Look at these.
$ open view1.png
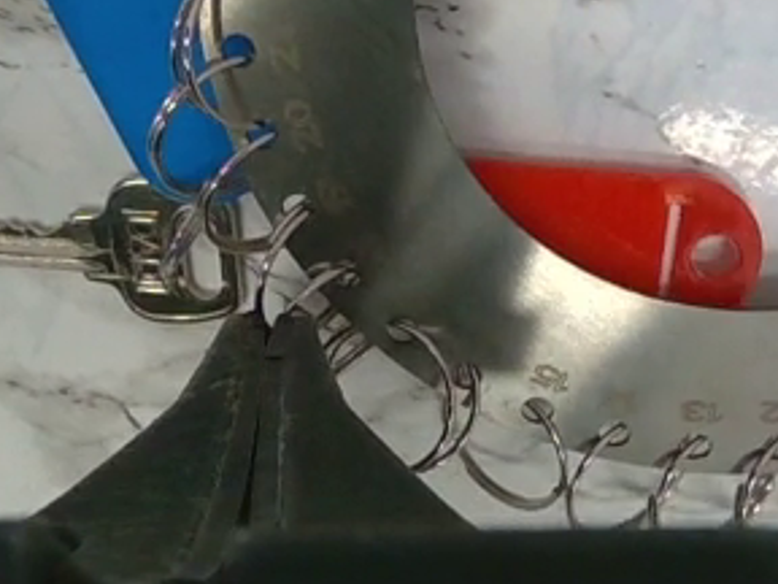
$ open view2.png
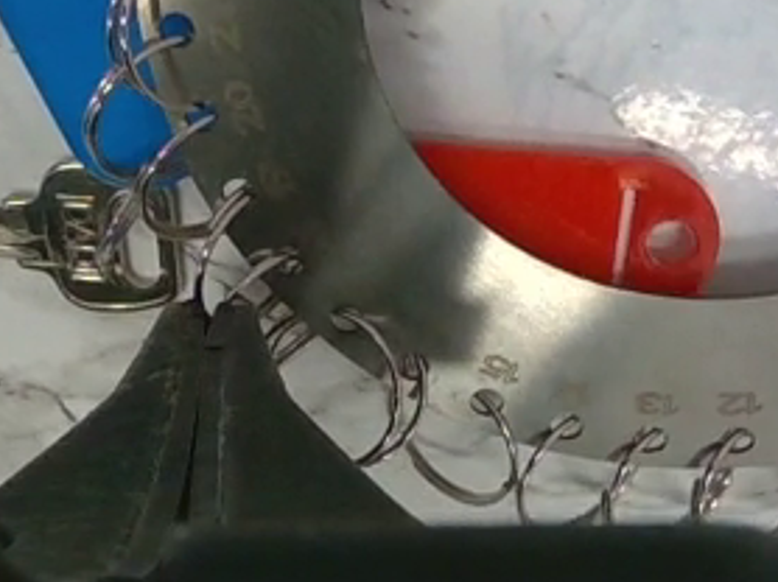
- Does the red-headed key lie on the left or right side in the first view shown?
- Right
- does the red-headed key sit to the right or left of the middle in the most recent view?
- Right
